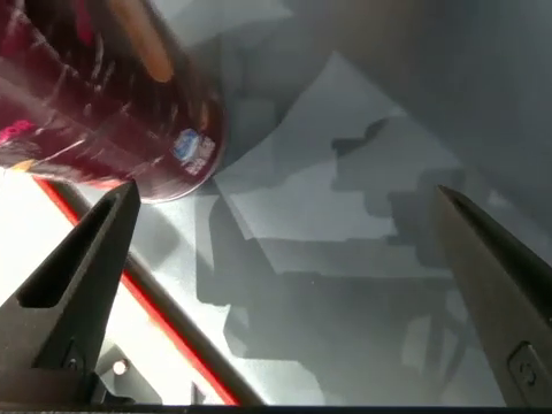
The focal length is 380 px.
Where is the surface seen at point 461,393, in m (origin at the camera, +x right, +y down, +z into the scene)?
(0.085, 0.085, 0.174)

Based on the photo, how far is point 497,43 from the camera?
202 millimetres

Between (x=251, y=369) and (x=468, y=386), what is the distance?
10.0 centimetres

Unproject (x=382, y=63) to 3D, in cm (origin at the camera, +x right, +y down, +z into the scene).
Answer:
(5.7, -7.7, 20.2)

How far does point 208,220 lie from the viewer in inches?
7.48

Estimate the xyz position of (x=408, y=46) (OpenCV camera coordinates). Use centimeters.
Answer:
(7.1, -8.6, 20.3)

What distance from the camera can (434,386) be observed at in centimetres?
17.4

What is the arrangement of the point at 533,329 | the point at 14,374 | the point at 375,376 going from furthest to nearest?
the point at 375,376 > the point at 533,329 > the point at 14,374

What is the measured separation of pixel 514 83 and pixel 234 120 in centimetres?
14.7

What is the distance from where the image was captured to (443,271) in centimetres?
18.3

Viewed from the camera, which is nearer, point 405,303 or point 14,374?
point 14,374

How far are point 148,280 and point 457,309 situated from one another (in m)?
0.149

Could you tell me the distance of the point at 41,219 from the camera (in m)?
0.198

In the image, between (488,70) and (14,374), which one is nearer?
(14,374)

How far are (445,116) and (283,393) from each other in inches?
6.27

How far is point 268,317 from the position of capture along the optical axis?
0.181m

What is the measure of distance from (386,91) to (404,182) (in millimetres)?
49

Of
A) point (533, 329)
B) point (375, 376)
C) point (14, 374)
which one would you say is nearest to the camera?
point (14, 374)

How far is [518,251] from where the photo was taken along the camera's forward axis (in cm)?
9.2

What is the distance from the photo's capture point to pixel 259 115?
20.0 centimetres

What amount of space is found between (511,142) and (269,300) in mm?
145

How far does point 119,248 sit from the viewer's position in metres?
0.103

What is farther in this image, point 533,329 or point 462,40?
point 462,40
